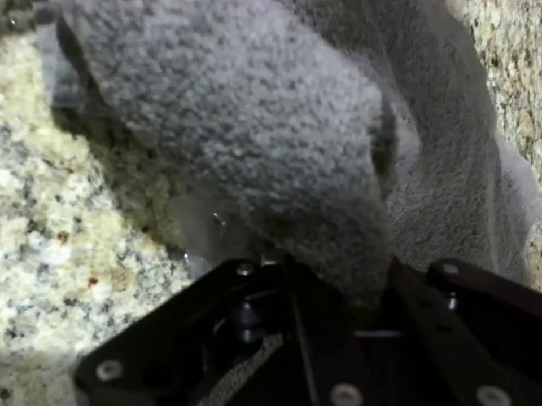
Could you tell me how far apart point (x=492, y=30) and point (x=529, y=236) really are?
[a] 164.0 centimeters [b] 35.9 centimeters [c] 16.8 centimeters [d] 76.7 centimeters
[c] 16.8 centimeters
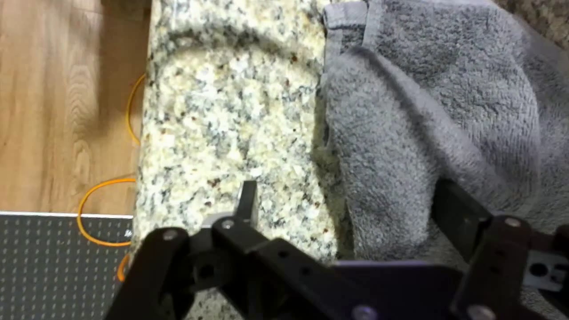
Could you tell me how far apart point (x=138, y=109) and point (x=103, y=142) really are?
[a] 6.8 centimeters [b] 14.9 centimeters [c] 10.1 centimeters
[b] 14.9 centimeters
